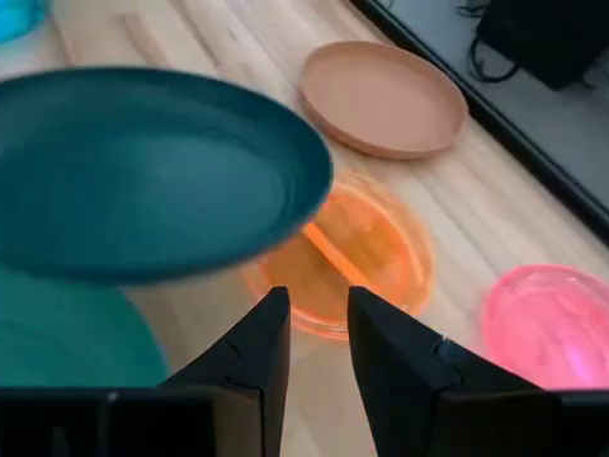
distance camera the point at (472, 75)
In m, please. About 2.162 m.
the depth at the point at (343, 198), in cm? Estimated at 37.4 cm.
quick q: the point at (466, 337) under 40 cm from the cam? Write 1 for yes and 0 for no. 1
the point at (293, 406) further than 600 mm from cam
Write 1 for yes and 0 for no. 0
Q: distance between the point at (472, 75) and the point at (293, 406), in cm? ~227.7 cm
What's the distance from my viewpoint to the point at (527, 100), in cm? The depth is 212.4 cm.
